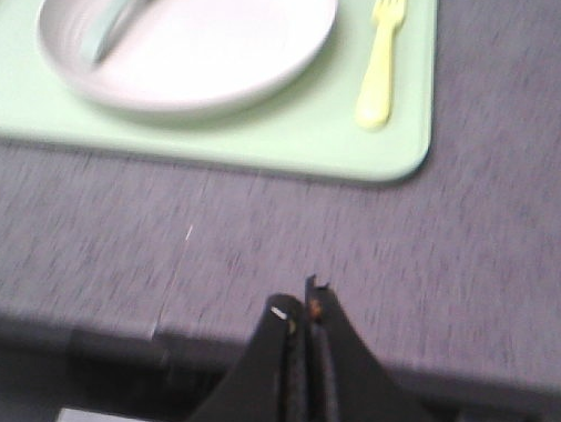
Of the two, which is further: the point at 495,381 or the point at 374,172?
the point at 374,172

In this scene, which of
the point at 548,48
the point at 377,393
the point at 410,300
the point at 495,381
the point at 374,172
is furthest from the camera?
the point at 548,48

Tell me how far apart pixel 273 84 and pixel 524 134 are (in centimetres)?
17.5

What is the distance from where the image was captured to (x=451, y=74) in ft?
1.33

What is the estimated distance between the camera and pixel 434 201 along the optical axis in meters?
0.34

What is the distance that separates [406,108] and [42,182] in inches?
9.91

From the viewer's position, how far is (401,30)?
437 mm

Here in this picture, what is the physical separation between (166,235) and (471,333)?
0.18 meters

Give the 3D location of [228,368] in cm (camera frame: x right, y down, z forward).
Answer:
(-2.9, 9.0, 32.0)

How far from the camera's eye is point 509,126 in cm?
37.4

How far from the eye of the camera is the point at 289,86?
15.80 inches

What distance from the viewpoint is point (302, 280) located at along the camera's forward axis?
1.024ft

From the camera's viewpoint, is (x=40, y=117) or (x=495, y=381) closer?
(x=495, y=381)

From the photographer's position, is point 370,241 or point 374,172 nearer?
point 370,241

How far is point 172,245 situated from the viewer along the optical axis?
0.33 meters

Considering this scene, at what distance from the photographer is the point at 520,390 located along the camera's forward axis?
276 millimetres

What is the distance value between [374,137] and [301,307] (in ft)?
0.92

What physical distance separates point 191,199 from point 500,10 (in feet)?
1.01

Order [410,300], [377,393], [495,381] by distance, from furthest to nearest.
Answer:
[410,300]
[495,381]
[377,393]

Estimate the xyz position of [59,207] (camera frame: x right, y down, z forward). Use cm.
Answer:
(-13.9, -0.3, 34.9)

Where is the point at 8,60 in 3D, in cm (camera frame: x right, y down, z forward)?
(-21.3, -11.8, 43.2)

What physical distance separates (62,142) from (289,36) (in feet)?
0.63

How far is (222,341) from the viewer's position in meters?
0.30
